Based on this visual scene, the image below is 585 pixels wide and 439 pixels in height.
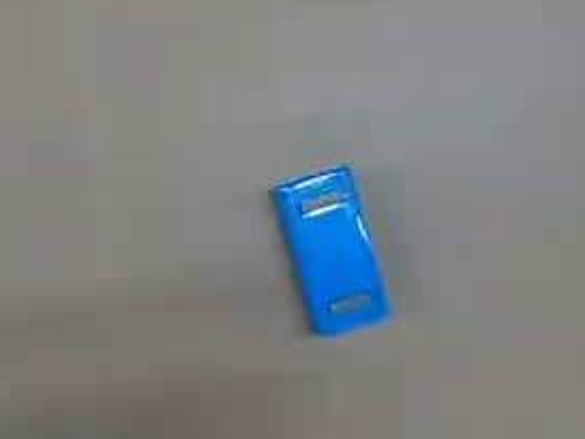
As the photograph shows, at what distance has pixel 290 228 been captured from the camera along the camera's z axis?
1.856 feet

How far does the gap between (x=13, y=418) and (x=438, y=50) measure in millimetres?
403

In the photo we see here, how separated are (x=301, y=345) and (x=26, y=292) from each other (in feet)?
0.657

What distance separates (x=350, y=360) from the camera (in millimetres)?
599

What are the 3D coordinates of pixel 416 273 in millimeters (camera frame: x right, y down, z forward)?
(89, 38, 598)

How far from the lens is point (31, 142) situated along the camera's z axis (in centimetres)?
58.6

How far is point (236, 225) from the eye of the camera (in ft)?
1.944

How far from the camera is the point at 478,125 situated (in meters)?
0.595

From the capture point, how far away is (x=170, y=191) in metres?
0.590

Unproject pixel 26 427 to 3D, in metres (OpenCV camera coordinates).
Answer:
(-0.192, 0.150, 0.594)

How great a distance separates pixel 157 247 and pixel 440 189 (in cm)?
20.6

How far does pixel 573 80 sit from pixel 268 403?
0.318 meters

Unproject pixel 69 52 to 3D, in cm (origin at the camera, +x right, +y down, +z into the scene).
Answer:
(-15.9, -11.9, 58.4)

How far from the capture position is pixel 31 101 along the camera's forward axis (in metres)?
0.585

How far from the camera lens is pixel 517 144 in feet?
1.955

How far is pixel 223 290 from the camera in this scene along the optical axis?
0.594 metres

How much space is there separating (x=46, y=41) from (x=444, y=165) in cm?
29.7

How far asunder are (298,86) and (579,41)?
0.203m
